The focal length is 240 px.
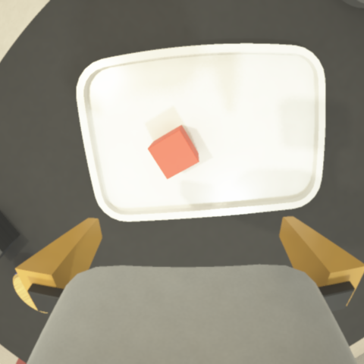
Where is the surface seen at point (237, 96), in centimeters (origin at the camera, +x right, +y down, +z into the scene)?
(5.2, -8.0, 21.2)

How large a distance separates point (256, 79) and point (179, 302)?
0.687ft

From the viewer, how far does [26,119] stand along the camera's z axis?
0.751 feet

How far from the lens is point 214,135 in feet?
0.742

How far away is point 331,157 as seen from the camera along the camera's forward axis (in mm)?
230

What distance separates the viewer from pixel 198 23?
0.191 metres

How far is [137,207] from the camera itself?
25.7 centimetres

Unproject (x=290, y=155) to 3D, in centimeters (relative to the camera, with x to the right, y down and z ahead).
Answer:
(11.0, -2.8, 22.9)

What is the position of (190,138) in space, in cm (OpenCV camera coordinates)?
(0.8, -4.2, 22.8)

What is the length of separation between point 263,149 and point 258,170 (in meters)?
0.022

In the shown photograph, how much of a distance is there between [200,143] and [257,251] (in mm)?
150

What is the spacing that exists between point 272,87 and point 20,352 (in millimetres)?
835

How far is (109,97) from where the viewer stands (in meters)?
0.217

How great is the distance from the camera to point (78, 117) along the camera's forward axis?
0.228 meters

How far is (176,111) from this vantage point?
219 millimetres

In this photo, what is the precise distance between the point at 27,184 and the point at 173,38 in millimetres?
236

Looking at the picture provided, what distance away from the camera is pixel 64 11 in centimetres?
18.6
